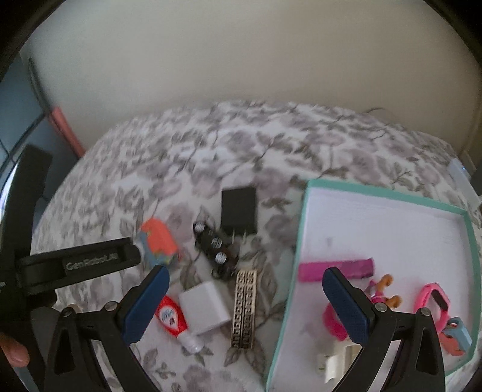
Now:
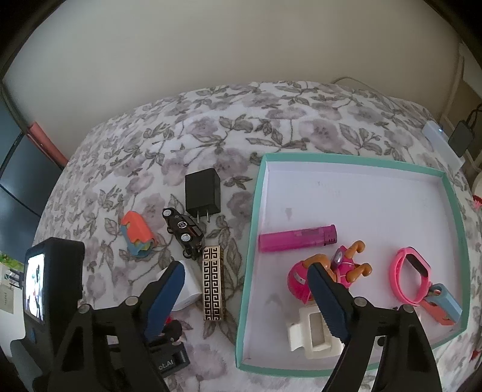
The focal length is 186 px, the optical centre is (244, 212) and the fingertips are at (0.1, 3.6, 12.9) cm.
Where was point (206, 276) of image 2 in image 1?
[239, 302]
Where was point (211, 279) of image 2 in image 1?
[244, 305]
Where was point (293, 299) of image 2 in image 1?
[330, 331]
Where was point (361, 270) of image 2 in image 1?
[392, 302]
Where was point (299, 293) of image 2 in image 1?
[337, 325]
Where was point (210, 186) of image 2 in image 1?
[250, 205]
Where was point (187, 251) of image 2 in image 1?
[218, 272]
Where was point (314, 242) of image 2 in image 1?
[352, 274]
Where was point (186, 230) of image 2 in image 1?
[222, 250]
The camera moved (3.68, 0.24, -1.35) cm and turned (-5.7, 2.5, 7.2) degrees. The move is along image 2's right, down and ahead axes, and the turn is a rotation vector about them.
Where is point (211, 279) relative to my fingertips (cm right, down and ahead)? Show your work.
In image 1: (244, 305)
Lens distortion: too large to triangulate
Estimated depth ≈ 18.1 cm
Right of the camera ≈ -3.4 cm
Down from the camera ≈ 6.9 cm
From the fingertips = (right, down, depth) - fingertips = (-3.4, 6.9, 18.1) - (0.1, 3.6, 12.9) = (-3.5, 3.3, 5.2) cm
Is that point where the fingertips would close? no
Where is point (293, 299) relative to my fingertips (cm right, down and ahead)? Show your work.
In image 1: (330, 331)
Lens distortion: too large to triangulate
Estimated depth ≈ 16.5 cm
Right of the camera ≈ 4.9 cm
Down from the camera ≈ 8.5 cm
From the fingertips = (right, down, depth) - fingertips = (4.9, 8.5, 16.5) - (0.1, 3.6, 12.9) = (4.8, 4.9, 3.6) cm
Is that point where the fingertips would close? no
